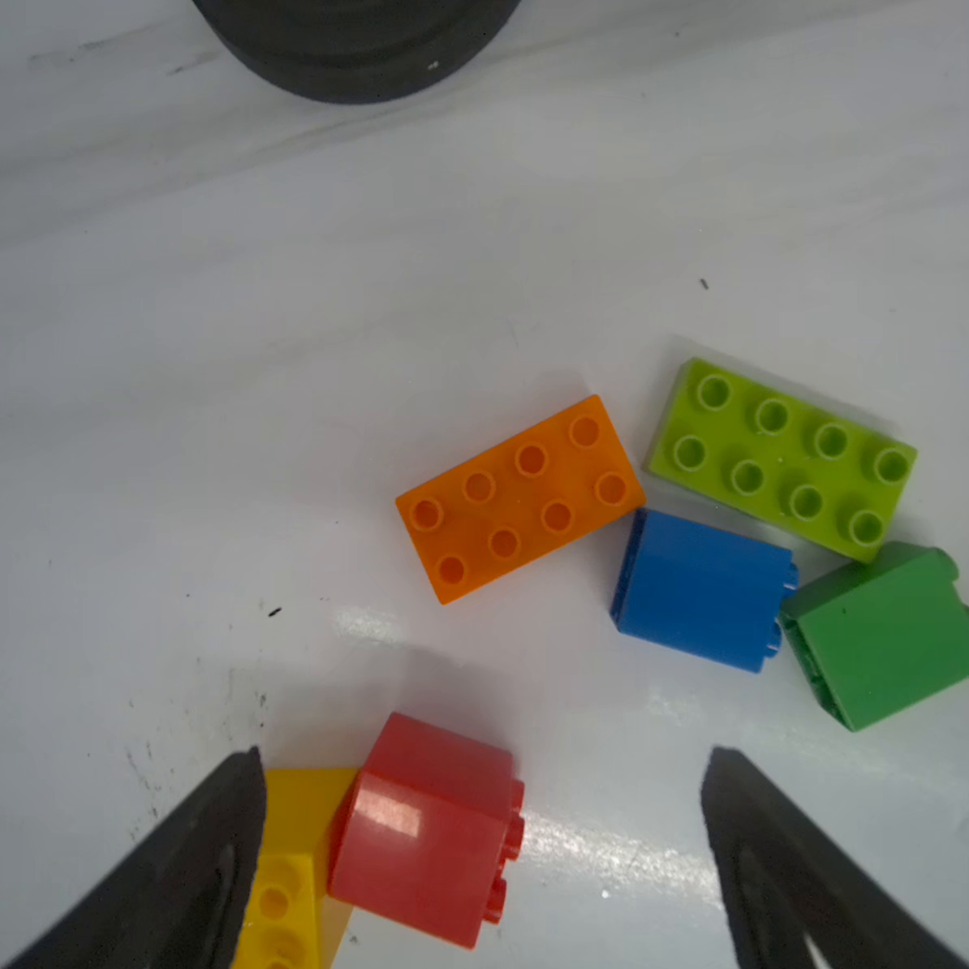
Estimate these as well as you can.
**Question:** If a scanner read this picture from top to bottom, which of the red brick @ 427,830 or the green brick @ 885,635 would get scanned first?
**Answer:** The green brick.

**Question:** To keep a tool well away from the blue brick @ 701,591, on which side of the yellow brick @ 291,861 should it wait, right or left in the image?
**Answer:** Left.

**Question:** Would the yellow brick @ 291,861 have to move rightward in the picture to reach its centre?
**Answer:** Yes.

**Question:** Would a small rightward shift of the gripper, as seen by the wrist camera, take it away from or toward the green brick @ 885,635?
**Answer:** Toward.

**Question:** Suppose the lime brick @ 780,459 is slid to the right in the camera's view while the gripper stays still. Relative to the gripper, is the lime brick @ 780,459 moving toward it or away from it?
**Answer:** Away from it.

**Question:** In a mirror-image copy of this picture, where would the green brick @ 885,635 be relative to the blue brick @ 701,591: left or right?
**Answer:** Left.

